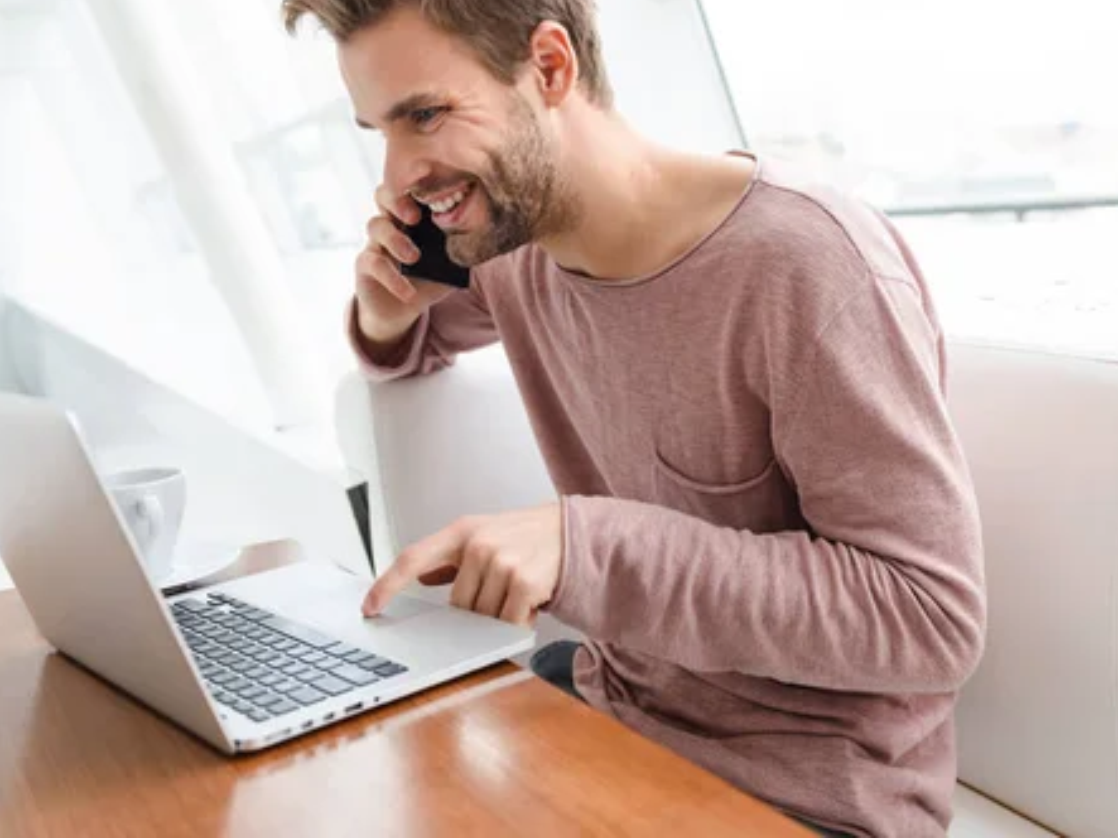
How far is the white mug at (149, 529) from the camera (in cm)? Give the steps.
Edge pixels: (115, 471), (168, 576)
True span ~ 9.6 cm
Apparent span = sqrt((168 - 115)**2 + (576 - 471)**2) = 118 px
Focal length ~ 1290 px
Distance from the camera = focal length * true span / apparent span = 1290 * 9.6 / 118 = 104.9 cm
